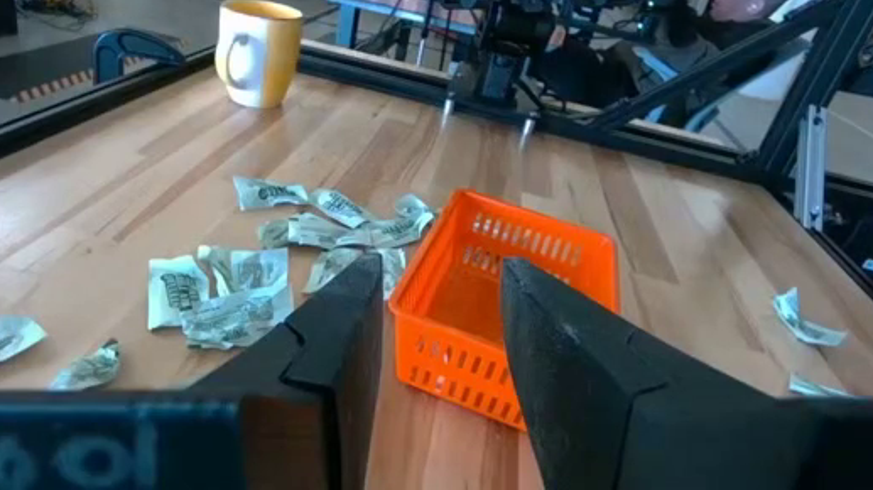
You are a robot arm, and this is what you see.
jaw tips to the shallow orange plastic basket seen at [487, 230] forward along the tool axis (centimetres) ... 26
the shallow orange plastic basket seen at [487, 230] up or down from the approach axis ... down
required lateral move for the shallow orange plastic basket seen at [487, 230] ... right
